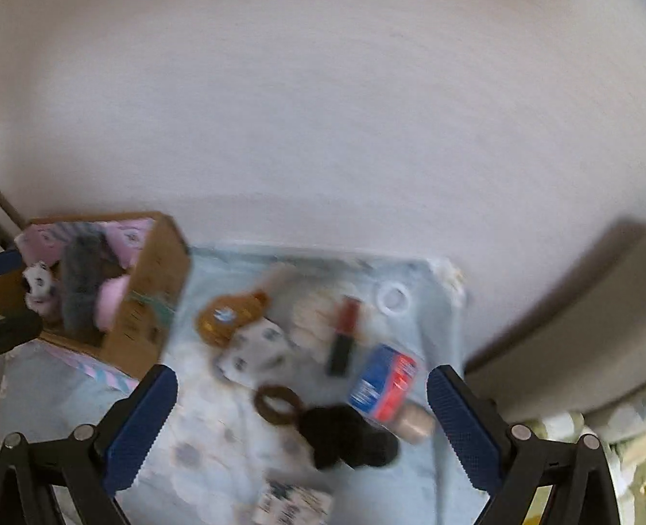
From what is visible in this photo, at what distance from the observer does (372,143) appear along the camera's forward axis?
0.697ft

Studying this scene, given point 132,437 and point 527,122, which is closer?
point 132,437

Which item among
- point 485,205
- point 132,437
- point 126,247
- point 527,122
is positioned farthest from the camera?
point 126,247

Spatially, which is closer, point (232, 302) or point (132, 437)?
point (132, 437)

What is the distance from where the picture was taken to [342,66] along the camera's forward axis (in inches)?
6.52

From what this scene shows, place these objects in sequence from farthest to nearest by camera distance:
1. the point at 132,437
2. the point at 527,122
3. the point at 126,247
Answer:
1. the point at 126,247
2. the point at 527,122
3. the point at 132,437

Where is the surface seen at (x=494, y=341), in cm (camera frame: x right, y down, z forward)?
(28.8, 12.7, 42.6)

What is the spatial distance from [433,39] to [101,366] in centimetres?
39.1

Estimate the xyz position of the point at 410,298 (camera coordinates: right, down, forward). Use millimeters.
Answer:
(95, 38, 313)

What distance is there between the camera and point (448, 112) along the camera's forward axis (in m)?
0.177

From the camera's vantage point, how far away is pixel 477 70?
146 millimetres

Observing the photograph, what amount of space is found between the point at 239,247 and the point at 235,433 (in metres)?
0.205

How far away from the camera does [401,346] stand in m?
0.288

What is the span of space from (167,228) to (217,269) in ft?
0.276

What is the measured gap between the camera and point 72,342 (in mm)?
214

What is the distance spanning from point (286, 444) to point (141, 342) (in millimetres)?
171

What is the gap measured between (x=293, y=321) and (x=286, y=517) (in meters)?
0.201

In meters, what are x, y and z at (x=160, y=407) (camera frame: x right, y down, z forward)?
(-0.054, 0.048, 0.080)

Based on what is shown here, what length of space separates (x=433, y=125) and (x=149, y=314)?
0.992ft

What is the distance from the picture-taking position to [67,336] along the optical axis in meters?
0.265

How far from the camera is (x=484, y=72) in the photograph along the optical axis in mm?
145

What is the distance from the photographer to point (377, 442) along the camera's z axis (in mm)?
205

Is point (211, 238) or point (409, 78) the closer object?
point (409, 78)
